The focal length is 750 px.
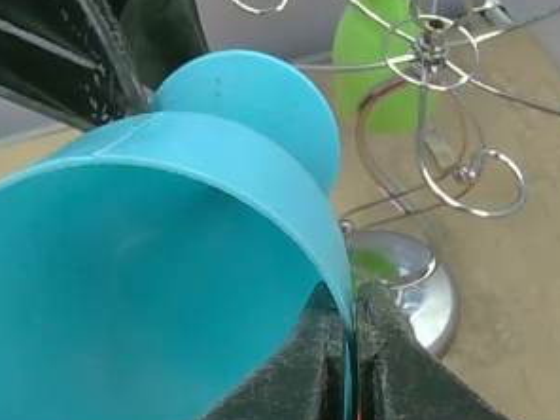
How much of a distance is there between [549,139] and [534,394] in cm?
30.0

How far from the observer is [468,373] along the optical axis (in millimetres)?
646

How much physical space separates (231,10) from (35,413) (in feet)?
2.38

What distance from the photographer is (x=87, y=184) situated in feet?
0.55

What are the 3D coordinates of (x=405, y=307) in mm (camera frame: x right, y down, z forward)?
(114, 88, 666)

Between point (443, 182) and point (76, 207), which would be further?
point (443, 182)

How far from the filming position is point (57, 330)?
0.17 meters

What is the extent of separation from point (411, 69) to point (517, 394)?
348 mm

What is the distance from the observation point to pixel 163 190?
18.2 centimetres

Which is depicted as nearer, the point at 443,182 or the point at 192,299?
the point at 192,299

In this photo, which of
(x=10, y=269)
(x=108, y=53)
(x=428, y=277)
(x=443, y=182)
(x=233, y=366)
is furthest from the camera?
(x=443, y=182)

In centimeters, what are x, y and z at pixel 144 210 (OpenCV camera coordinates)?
(-3.2, 0.0, 18.1)

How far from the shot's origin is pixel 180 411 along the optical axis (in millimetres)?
174

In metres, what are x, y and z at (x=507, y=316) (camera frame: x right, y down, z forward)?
(0.213, 0.100, 0.677)

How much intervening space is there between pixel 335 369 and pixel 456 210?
667 mm

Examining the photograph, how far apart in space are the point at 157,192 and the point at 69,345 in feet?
0.13

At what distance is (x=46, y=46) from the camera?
26.3 cm

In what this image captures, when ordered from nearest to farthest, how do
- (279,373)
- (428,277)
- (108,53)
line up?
(279,373) < (108,53) < (428,277)

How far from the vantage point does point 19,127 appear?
853 millimetres

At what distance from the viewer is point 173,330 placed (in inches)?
7.23

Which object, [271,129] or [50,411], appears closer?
[50,411]

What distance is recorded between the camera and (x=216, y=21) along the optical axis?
83.9 centimetres

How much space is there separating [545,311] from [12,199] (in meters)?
0.62
